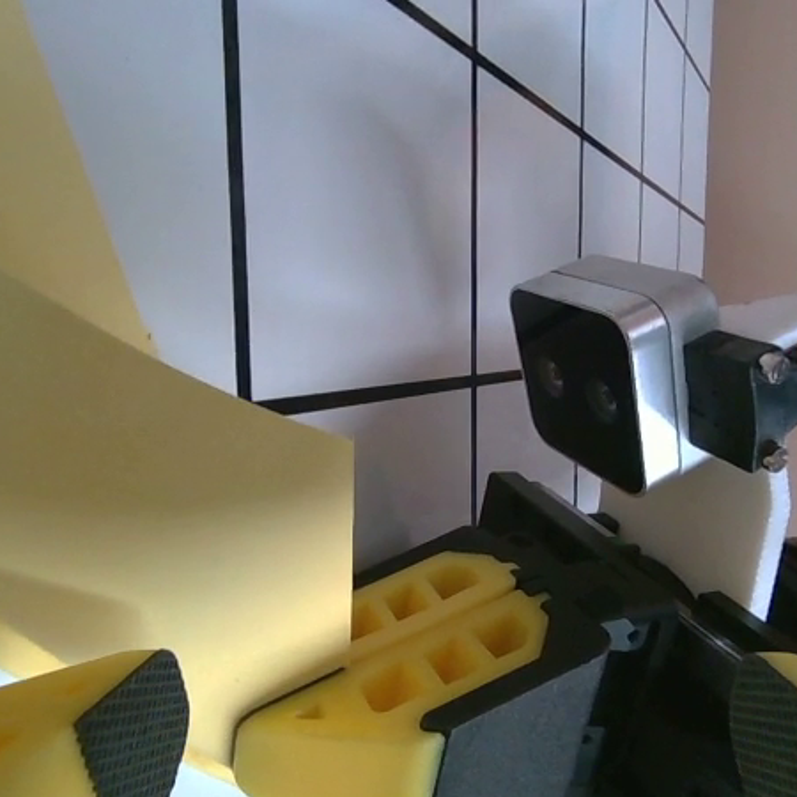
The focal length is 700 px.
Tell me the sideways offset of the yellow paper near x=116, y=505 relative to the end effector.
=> 52 millimeters left
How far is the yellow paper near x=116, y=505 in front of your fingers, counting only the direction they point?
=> Approx. 20 millimeters
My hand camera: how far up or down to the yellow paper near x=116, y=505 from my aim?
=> 15 millimeters up
